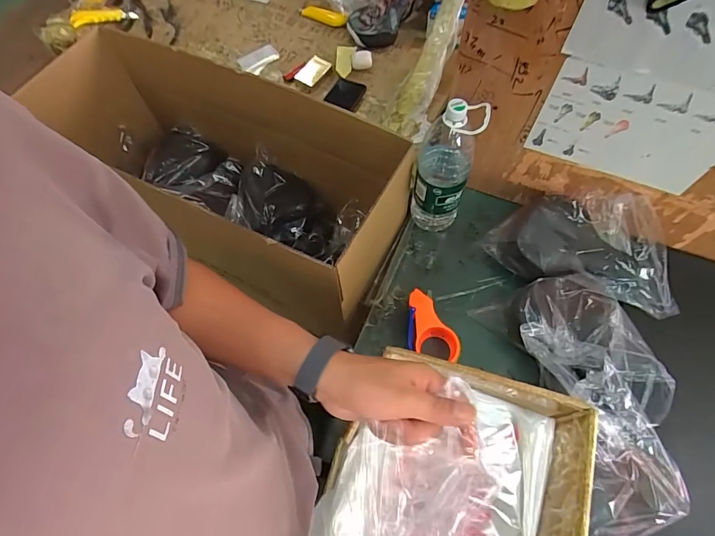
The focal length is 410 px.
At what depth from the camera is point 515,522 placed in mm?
606

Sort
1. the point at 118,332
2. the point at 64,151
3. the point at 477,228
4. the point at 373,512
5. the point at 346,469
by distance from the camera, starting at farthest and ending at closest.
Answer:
1. the point at 477,228
2. the point at 346,469
3. the point at 373,512
4. the point at 64,151
5. the point at 118,332

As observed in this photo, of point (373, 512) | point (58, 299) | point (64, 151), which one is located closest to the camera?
point (58, 299)

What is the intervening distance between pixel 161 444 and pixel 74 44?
4.287 feet

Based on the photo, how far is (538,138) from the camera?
0.77 meters

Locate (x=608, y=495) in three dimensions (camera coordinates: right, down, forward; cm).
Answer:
(36.3, 32.9, 59.7)

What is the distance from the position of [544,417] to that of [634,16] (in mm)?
589

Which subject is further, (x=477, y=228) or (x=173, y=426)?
(x=477, y=228)

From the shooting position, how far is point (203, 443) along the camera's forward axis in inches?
9.91

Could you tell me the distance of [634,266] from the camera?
72.1 centimetres

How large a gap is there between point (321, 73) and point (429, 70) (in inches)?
10.39

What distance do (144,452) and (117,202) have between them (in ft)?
0.53

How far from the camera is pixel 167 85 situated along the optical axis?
40.85 inches

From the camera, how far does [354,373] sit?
36.8 cm

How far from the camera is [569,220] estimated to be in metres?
0.81

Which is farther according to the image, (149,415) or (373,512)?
(373,512)

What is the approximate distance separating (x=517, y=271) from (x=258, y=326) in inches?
23.71

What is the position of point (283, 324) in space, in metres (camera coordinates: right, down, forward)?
(-0.073, 0.055, 0.403)

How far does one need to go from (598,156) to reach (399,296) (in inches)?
17.72

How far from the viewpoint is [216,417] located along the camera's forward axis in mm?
273

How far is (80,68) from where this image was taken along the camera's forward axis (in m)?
1.14

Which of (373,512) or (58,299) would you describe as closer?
(58,299)

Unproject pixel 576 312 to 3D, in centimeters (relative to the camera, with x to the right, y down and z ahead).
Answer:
(39.1, 7.9, 73.5)
